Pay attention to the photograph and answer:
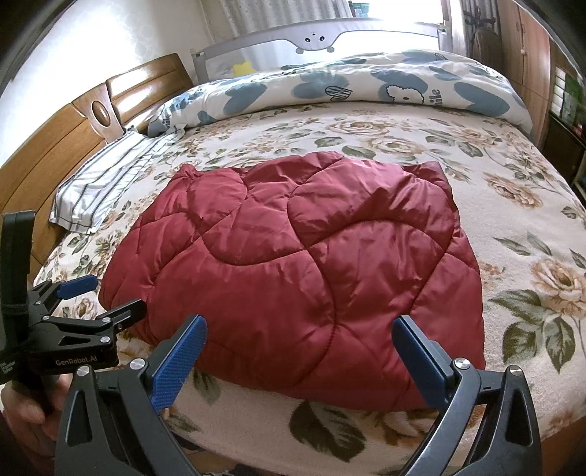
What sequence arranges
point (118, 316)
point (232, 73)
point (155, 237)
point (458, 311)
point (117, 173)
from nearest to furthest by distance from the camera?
point (118, 316) < point (458, 311) < point (155, 237) < point (117, 173) < point (232, 73)

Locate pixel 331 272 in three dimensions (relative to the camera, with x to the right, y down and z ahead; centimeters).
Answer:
(2.8, 1.8, 18.4)

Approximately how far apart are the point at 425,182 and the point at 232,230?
0.240 metres

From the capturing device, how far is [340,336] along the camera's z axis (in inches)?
6.29

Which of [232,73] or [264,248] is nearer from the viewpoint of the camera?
[264,248]

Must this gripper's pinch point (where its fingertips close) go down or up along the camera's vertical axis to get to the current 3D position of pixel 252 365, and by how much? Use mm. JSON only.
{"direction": "down", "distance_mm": 56}

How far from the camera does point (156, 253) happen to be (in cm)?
24.1

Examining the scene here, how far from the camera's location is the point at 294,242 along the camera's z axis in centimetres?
20.6

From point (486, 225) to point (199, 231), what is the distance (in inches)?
17.53

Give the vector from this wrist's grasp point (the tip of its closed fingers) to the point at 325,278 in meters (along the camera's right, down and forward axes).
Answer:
(0.022, -0.014, 0.054)

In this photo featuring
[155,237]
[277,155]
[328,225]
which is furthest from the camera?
[277,155]

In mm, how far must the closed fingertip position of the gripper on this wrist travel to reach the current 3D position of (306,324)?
43

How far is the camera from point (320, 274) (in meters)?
0.185

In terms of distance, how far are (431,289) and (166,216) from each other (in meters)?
0.345

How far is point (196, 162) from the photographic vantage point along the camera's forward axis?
641 mm

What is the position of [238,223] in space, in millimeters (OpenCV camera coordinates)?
(-63, -29, 232)

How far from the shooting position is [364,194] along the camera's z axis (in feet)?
0.721

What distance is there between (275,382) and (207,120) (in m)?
1.127

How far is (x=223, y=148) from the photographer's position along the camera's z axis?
66.0cm

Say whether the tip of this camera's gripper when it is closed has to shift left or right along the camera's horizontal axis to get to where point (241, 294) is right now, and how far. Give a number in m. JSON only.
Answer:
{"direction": "left", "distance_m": 0.048}

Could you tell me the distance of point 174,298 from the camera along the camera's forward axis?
0.198 meters

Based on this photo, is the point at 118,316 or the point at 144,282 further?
the point at 144,282

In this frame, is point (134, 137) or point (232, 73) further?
point (232, 73)

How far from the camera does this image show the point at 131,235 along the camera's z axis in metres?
0.281

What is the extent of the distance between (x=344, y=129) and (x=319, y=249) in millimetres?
536

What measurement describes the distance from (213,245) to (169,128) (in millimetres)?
1142

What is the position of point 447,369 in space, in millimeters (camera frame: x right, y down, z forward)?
(57, 45, 63)
